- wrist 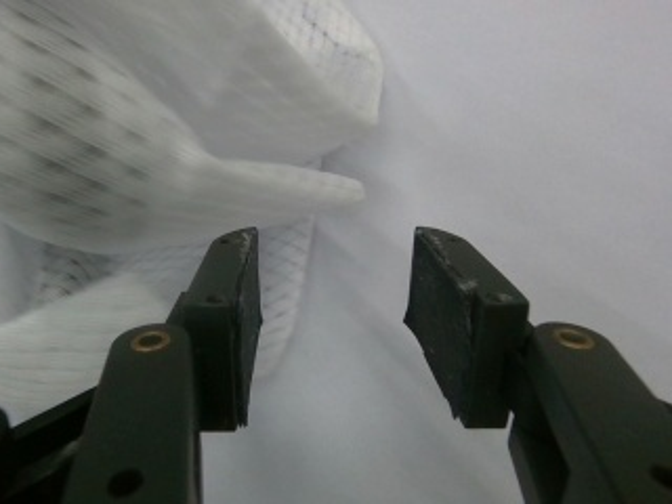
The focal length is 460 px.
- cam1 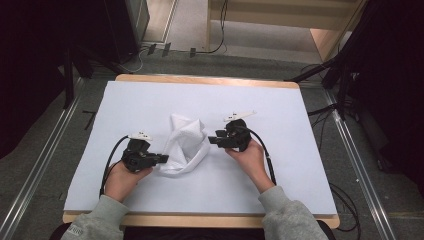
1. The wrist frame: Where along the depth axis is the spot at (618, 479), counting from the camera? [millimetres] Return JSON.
{"result_mm": 47}
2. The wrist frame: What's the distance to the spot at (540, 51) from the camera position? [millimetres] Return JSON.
{"result_mm": 192}
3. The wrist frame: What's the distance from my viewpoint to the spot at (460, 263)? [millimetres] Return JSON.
{"result_mm": 85}
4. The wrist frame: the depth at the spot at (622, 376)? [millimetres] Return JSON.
{"result_mm": 63}
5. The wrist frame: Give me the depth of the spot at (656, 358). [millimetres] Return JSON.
{"result_mm": 128}
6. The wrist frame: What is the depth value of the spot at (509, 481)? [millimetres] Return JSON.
{"result_mm": 119}
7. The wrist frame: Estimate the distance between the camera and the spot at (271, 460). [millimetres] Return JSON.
{"result_mm": 130}
